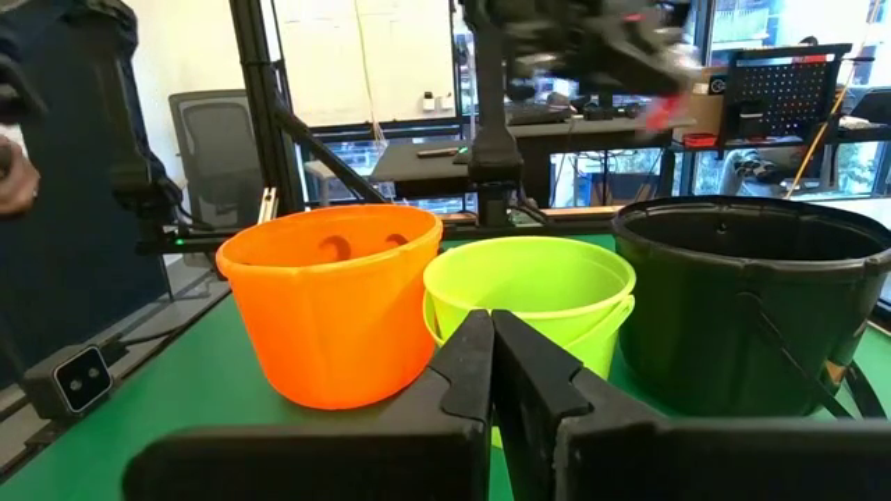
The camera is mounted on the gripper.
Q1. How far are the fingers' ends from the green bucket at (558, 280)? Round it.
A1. 28 centimeters.

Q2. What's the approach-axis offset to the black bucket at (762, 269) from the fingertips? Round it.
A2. 14 centimeters.

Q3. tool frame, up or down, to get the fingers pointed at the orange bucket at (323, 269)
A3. Down.

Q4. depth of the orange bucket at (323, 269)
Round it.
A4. 29 centimeters.

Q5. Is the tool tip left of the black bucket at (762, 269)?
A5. Yep.

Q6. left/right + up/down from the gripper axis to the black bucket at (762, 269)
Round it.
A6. Right 16 centimeters; down 4 centimeters.

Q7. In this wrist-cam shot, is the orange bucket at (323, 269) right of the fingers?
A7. Nope.

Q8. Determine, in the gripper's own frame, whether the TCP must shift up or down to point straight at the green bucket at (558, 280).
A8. Down.

